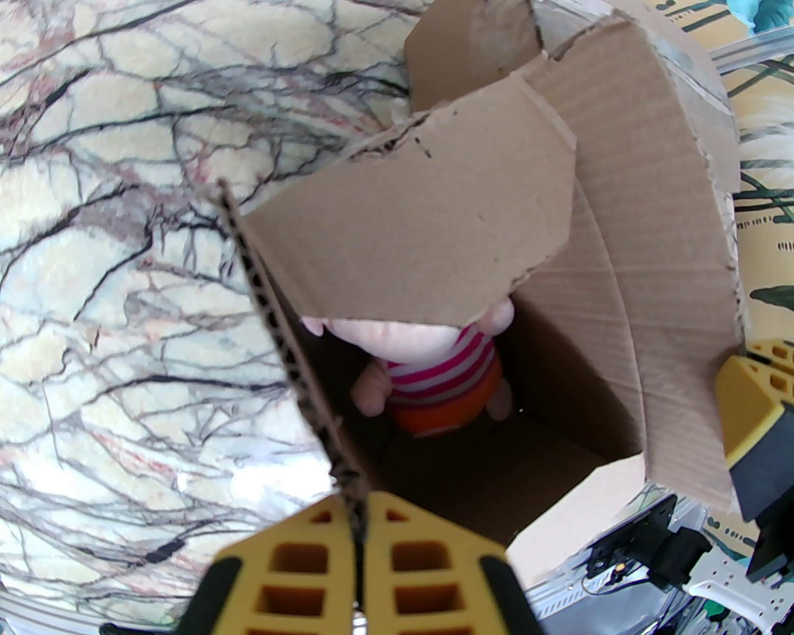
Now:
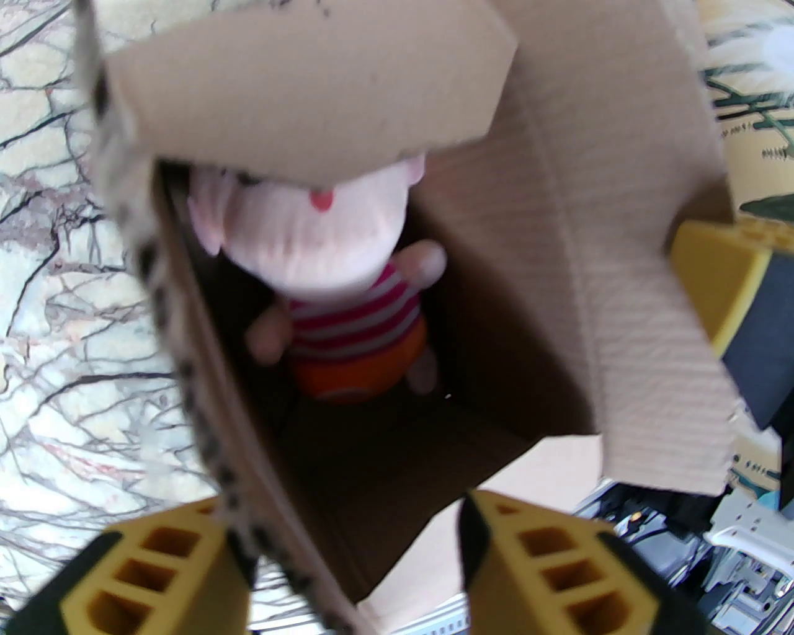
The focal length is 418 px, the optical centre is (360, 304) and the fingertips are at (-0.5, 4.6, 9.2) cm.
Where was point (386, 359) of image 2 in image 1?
[470, 399]
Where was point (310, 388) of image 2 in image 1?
[408, 429]
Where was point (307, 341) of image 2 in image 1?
[404, 393]
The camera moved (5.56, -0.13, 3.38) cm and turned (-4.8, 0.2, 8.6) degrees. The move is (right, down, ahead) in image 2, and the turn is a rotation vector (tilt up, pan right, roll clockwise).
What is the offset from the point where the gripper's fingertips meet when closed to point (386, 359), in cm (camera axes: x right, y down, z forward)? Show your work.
In image 1: (470, 399)
Lens distortion: small
Corrected for the turn = (470, 399) rotated by (4.8, -0.2, -8.6) degrees = (477, 346)
Disparity in x = 477 - 386 = 91 px
Pixels from centre = 477 - 360 = 117 px
Depth = (focal length * move right - pixels from centre * move ahead) / disparity = (418 * 5.56 - 117 * 3.38) / 91 = (2324.08 - 395.46) / 91 = 1928.62 / 91 = 21.2 cm
Right of the camera = (x - centre x) * depth / focal length = (386 - 360) * 21.2 / 418 = 1.3 cm
Down from the camera = (y - centre y) * depth / focal length = (359 - 304) * 21.2 / 418 = 2.8 cm
From the fingertips = (right, down, depth) - fingertips = (1.3, 2.8, 21.2) - (-0.5, 4.6, 9.2) = (1.8, -1.8, 12.0) cm
Is that point where the fingertips would close? no
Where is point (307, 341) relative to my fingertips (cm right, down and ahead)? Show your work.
In image 1: (404, 393)
Lens distortion: small
Corrected for the turn = (404, 393) rotated by (4.8, -0.2, -8.6) degrees = (412, 350)
Disparity in x = 412 - 307 = 105 px
Pixels from centre = 412 - 360 = 52 px
Depth = (focal length * move right - pixels from centre * move ahead) / disparity = (418 * 5.56 - 52 * 3.38) / 105 = (2324.08 - 175.76) / 105 = 2148.32 / 105 = 20.5 cm
Right of the camera = (x - centre x) * depth / focal length = (307 - 360) * 20.5 / 418 = -2.6 cm
Down from the camera = (y - centre y) * depth / focal length = (341 - 304) * 20.5 / 418 = 1.8 cm
From the fingertips = (right, down, depth) - fingertips = (-2.6, 1.8, 20.5) - (-0.5, 4.6, 9.2) = (-2.1, -2.8, 11.3) cm
Is that point where the fingertips would close? no
